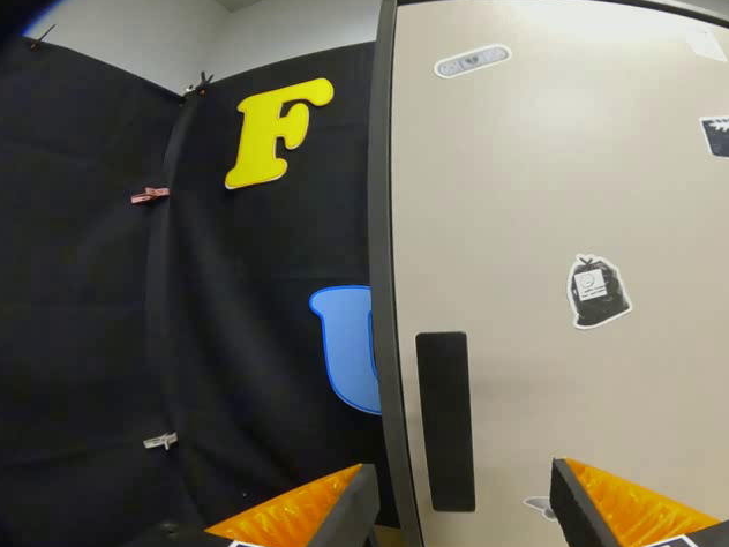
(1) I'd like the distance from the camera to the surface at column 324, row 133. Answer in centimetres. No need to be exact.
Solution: 82 centimetres
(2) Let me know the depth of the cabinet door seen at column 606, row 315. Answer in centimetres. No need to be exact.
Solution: 20 centimetres
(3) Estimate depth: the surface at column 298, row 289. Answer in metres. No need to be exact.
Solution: 0.83 metres
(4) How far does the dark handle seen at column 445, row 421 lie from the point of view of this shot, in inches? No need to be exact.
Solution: 9 inches
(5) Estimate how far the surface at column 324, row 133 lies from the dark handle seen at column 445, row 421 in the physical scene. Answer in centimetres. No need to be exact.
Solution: 77 centimetres
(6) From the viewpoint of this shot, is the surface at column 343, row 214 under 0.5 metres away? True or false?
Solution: false
